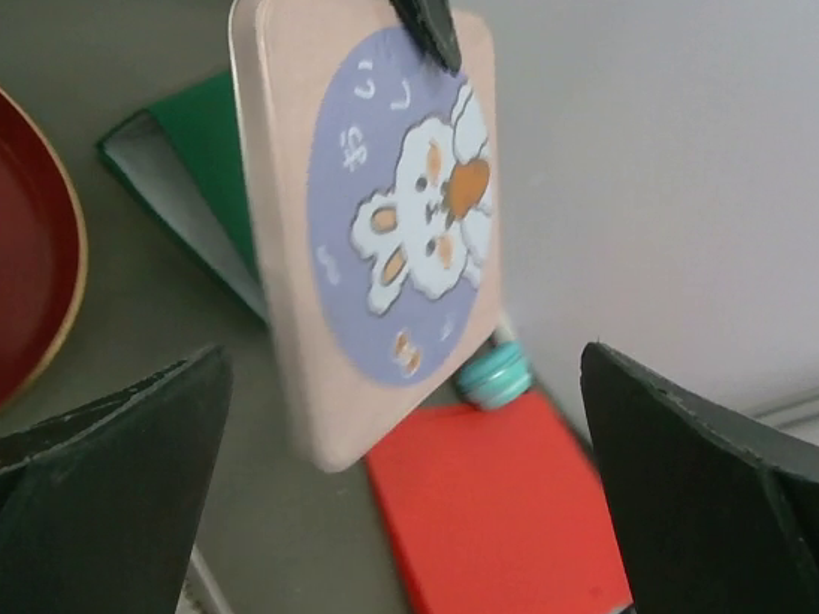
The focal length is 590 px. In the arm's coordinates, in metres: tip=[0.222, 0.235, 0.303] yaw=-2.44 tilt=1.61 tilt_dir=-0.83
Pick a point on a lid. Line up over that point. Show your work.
Lid: at (371, 178)
Going straight down, the gripper lands at: (24, 589)
Gap right in the picture ≈ 0.004 m
Gap up in the picture ≈ 0.100 m
Picture right, in the arm's axes = (cos(yaw), sin(yaw)) = (cos(-2.44), sin(-2.44)) = (-0.764, -0.645)
Picture up, in the arm's axes = (-sin(yaw), cos(yaw)) = (0.645, -0.764)
Move = gap right × picture right + gap up × picture up = 0.004 × (-0.764, -0.645) + 0.100 × (0.645, -0.764) = (0.061, -0.079) m
New position = tip + move = (0.222, 0.235) + (0.061, -0.079) = (0.283, 0.156) m
Distance to move = √(0.061² + (-0.079)²) = 0.100 m
Lined up before moving (within 0.02 m)? 0.100 ≥ 0.02, so no
